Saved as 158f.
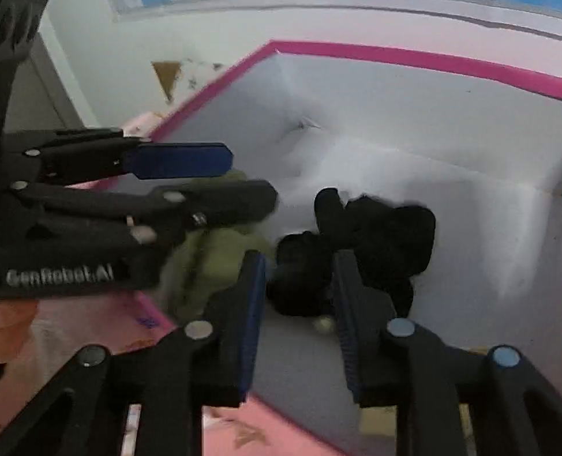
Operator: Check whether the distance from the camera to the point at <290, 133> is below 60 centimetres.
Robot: yes
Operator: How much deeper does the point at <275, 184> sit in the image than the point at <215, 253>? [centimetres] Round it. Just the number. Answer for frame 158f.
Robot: 10
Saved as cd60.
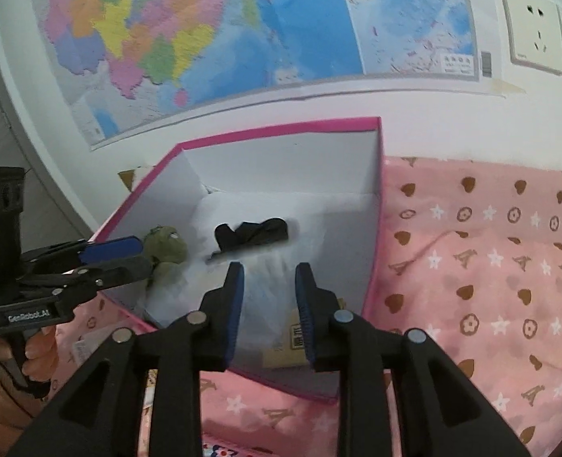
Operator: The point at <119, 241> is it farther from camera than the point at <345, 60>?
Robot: no
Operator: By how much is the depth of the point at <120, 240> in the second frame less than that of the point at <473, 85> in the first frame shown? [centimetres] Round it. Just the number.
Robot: 3
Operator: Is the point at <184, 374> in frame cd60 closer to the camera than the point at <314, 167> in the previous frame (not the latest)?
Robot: yes
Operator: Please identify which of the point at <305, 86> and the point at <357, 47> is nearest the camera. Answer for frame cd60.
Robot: point at <357, 47>
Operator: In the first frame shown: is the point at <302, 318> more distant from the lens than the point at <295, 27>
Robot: no
